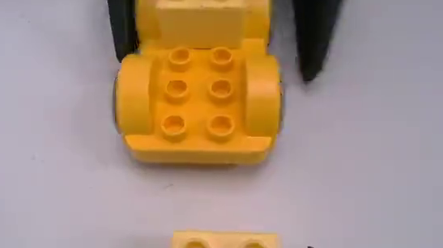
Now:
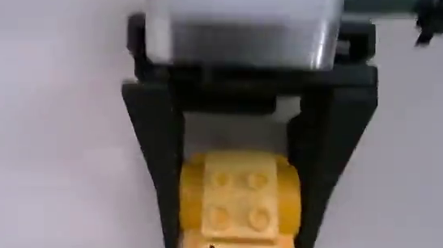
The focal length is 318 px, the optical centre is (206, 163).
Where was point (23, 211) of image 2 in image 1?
out of view
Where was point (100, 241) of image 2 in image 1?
[62, 100]
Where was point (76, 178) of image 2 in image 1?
[40, 44]
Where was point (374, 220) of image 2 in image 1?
[377, 76]
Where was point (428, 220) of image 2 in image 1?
[437, 74]
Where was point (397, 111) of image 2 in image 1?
out of view
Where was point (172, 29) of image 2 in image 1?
out of view
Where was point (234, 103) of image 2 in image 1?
out of view
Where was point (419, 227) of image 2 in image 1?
[428, 81]
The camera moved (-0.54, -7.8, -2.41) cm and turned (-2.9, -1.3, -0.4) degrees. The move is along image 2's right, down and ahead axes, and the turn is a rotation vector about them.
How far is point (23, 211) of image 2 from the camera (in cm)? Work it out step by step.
Same point in image 1: out of view, so can't triangulate
Depth by eye ≈ 17.5 cm
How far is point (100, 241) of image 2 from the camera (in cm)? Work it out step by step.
Same point in image 1: (62, 100)
Lens distortion: small
With the camera's turn undone = (62, 100) rotated by (2.9, 1.3, 0.4) degrees = (70, 83)
Disparity in y = 83 − 241 = -158 px
Pixels from centre = 83 − 163 = -80 px
Depth = (focal length × move down − pixels from centre × move ahead) / disparity = (318 × (-7.8) − (-80) × (-2.41)) / (-158) = (-2480.4 − 192.8) / (-158) = -2673.2 / (-158) = 16.9 cm
